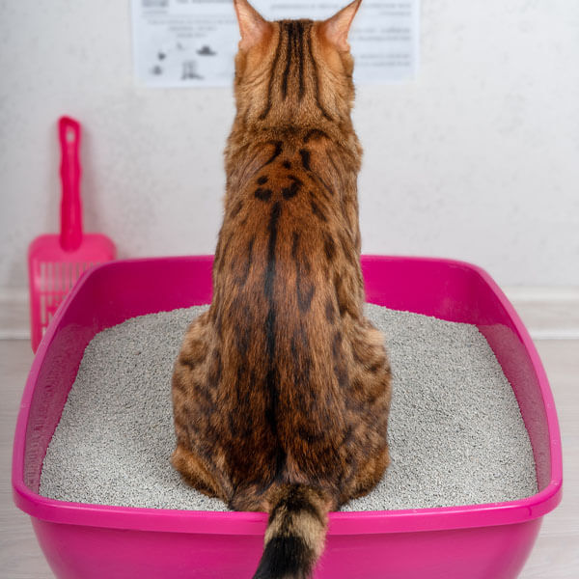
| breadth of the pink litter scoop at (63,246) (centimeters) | 9 |
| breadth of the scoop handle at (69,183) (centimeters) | 2 |
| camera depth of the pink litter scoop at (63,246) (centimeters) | 123 |
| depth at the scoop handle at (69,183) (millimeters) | 1207 |
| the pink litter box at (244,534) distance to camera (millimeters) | 761 |
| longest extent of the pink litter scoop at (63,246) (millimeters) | 252 |
